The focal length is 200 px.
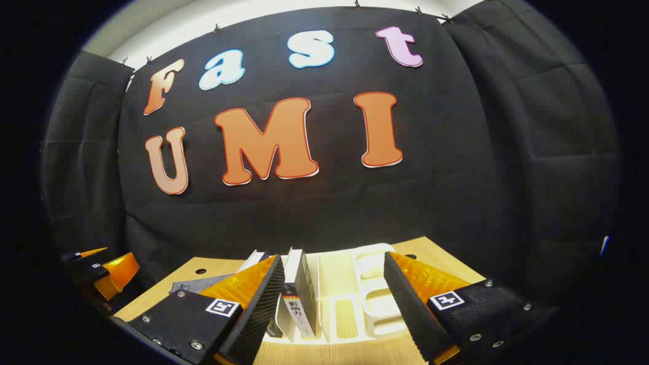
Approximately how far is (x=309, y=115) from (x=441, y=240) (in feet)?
2.972

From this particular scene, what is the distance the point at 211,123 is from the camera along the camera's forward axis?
63.1cm

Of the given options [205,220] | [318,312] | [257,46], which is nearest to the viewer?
[318,312]

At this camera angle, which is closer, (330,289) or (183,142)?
(330,289)

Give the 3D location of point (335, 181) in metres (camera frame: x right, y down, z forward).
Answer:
(0.040, -0.002, 0.729)

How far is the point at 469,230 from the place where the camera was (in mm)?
818

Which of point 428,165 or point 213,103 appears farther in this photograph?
point 428,165

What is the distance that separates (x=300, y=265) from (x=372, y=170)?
0.492 m

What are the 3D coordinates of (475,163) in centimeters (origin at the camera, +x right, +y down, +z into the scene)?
(73.9, -9.5, 74.8)

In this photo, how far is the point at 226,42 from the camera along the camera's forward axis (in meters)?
0.552

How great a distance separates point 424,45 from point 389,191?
2.663 ft

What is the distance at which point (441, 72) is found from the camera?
64.7 cm

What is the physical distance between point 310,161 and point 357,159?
0.569 feet

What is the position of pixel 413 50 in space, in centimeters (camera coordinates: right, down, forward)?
(40.6, -67.2, 62.2)

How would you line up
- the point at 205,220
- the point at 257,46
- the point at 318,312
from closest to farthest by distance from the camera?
the point at 318,312 → the point at 257,46 → the point at 205,220

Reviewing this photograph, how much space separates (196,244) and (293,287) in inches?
28.03

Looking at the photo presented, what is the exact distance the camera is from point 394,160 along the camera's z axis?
28.59 inches

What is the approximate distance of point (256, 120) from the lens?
65.0 centimetres

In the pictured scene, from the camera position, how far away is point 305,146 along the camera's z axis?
0.685 m

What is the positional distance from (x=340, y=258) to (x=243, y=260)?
0.529 meters

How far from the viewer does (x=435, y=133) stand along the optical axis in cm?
71.0

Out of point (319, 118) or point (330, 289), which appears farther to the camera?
point (319, 118)

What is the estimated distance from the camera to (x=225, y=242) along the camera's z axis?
753 millimetres
